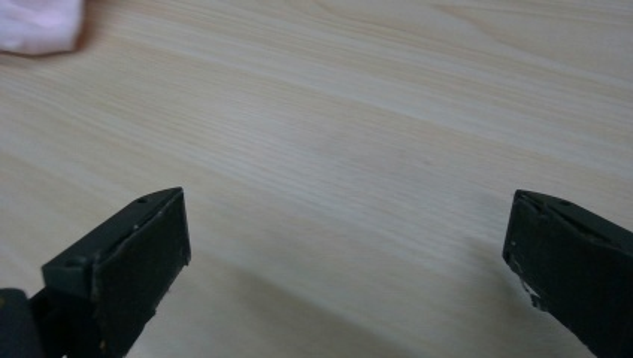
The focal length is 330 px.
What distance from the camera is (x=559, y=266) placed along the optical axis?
6.9cm

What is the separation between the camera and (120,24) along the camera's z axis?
0.186 m

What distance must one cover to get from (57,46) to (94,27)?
0.027 m

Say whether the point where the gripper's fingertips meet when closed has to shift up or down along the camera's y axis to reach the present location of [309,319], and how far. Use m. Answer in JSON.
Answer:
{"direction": "down", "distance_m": 0.037}

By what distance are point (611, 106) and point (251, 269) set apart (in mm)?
150

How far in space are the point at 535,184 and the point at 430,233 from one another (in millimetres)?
42

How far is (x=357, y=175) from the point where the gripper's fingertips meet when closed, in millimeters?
17

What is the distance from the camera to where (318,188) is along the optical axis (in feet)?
0.406

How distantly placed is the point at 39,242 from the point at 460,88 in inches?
7.14

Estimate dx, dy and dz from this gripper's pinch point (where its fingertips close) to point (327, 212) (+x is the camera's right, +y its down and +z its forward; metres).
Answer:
(-0.004, 0.004, 0.007)

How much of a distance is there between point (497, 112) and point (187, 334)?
140mm

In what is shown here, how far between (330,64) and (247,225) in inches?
3.30

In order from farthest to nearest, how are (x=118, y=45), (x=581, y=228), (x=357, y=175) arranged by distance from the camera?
(x=118, y=45) → (x=357, y=175) → (x=581, y=228)

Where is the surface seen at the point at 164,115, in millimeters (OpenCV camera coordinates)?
(-69, -30, 149)

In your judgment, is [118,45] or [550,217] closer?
[550,217]

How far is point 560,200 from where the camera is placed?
0.076 meters

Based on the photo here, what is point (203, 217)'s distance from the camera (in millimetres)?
123

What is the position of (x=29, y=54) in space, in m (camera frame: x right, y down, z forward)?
(-0.163, -0.072, 0.184)

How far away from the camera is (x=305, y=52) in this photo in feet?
0.513

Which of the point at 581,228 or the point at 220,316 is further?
the point at 220,316

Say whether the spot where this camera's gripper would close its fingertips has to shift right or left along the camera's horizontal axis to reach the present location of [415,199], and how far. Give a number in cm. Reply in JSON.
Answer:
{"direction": "right", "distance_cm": 2.7}

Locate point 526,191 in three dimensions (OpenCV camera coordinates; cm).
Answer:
(5.3, 0.3, 8.1)

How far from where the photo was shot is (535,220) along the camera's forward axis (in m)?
0.076

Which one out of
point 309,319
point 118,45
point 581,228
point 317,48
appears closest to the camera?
point 581,228

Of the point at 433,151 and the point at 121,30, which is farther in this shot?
the point at 121,30

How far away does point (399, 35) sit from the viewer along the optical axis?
0.507ft

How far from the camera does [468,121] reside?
129 mm
